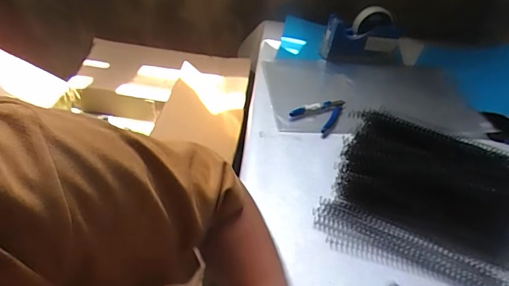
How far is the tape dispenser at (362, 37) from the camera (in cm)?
83.2
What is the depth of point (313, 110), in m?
0.678
